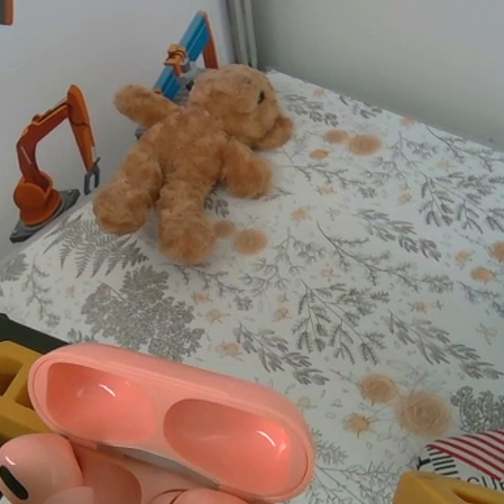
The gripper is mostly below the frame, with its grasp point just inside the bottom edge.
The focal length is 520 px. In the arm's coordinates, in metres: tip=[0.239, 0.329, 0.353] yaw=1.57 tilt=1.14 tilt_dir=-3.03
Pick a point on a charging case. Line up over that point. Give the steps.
Charging case: pixel (170, 421)
Where the gripper would land: (188, 501)
Gap right in the image ≈ -0.003 m
Gap up in the image ≈ 0.015 m
Image right, in the arm's axes = (cos(yaw), sin(yaw)) = (cos(1.57), sin(1.57)) = (0.001, 1.000)
Image up, in the arm's axes = (-sin(yaw), cos(yaw)) = (-1.000, 0.001)
Move = gap right · image right + gap up · image up = -0.003 · (0.001, 1.000) + 0.015 · (-1.000, 0.001) = (-0.015, -0.003) m
Goal = tip + move = (0.239, 0.329) + (-0.015, -0.003) = (0.224, 0.326) m
Distance to move = √((-0.015)² + (-0.003)²) = 0.015 m
Lined up already (within 0.02 m)? 0.015 < 0.02, so yes
